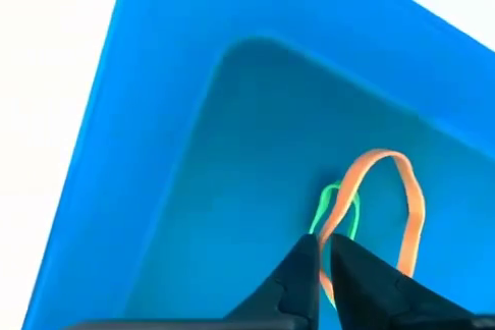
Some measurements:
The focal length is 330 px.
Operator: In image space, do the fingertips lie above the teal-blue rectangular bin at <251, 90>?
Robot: No.
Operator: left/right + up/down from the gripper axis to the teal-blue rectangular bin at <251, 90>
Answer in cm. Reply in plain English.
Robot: Go 2.5 cm to the left and 4.7 cm up.
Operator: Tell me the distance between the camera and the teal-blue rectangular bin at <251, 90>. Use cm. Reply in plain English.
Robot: Roughly 12.1 cm.
